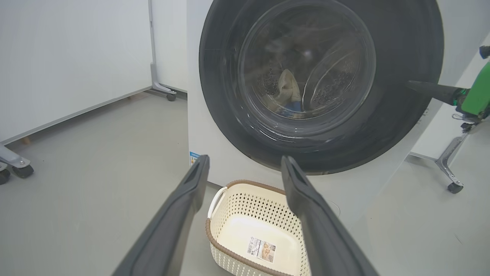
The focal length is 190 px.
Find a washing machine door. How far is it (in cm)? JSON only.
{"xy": [218, 96], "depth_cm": 49.2}
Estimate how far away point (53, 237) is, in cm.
49.4
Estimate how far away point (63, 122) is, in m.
0.98
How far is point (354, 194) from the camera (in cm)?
51.8
